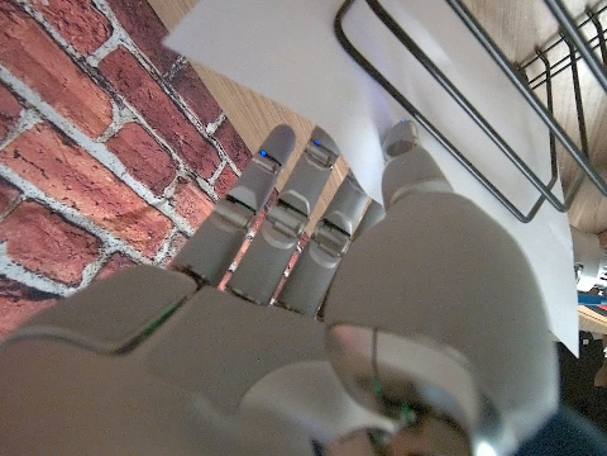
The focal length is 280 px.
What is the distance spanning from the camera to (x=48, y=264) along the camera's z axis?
32.4cm

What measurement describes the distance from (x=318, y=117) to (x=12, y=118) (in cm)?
34.9

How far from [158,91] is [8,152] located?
179 mm

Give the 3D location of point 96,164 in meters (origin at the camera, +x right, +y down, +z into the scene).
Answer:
(-0.243, -0.069, 0.360)

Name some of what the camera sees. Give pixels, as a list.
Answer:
- file (283, 46)

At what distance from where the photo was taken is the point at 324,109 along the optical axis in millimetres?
127

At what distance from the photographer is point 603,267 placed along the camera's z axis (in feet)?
0.851

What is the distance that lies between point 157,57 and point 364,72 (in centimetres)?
39.3

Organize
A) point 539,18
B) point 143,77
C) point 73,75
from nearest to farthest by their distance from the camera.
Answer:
point 539,18 → point 73,75 → point 143,77

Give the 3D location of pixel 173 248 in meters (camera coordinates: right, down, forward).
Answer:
(-0.187, 0.029, 0.430)

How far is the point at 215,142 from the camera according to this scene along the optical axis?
490 mm

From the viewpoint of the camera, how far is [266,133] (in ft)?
1.632

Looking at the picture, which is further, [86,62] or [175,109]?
[175,109]

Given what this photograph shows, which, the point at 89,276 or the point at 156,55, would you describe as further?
the point at 156,55

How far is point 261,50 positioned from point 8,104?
1.078ft

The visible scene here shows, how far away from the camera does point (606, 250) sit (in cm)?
26.5

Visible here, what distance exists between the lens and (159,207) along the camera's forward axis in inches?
16.42

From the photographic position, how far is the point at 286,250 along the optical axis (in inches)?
4.71
